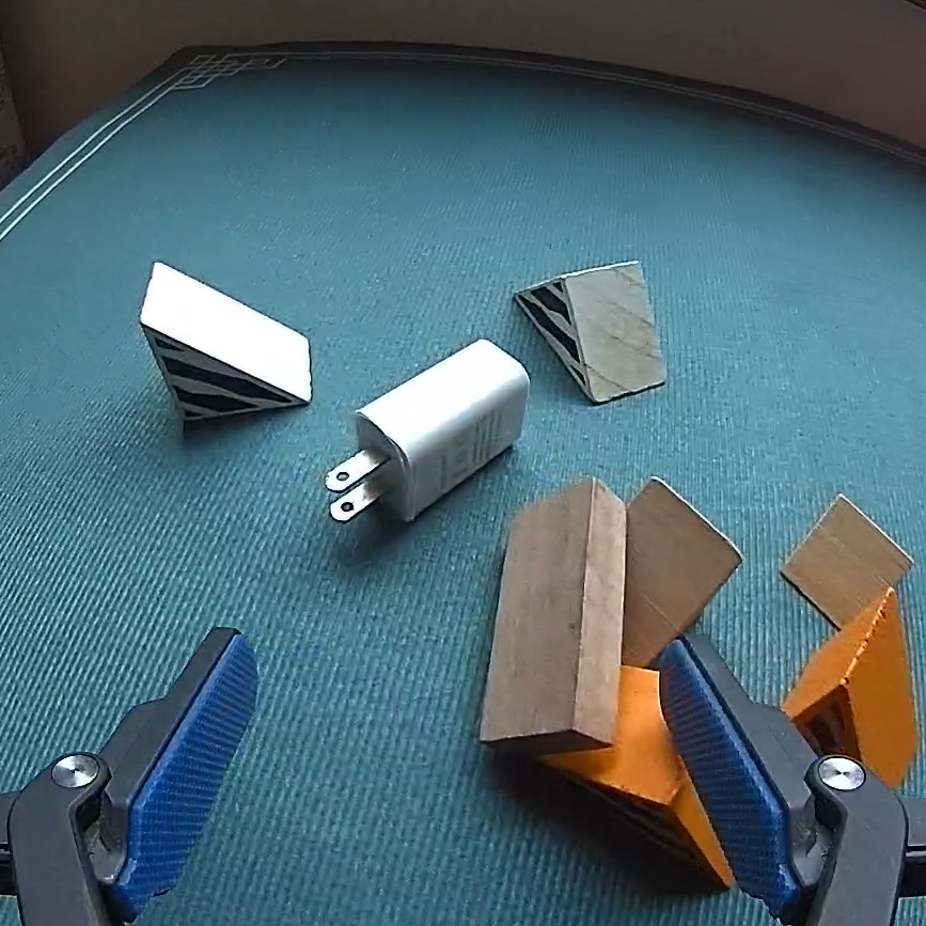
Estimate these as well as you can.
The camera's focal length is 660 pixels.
**Picture this frame reflected across its horizontal center line. On which side of the orange block at x=853, y=700, right or left, does the smooth white plug adapter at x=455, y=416 land?**
left

**To grab the orange block at x=853, y=700 from the side while staying clear of the smooth white plug adapter, approach from its right or left side, camera's view?**
right

**If the camera moved only as far as the orange block at x=853, y=700 is away, would it still fall short of the smooth white plug adapter?**
yes

**Suppose the wrist-camera picture is spun 180 degrees. Of the orange block at x=853, y=700 or the smooth white plug adapter, which ends up closer to the image's top?**
the orange block

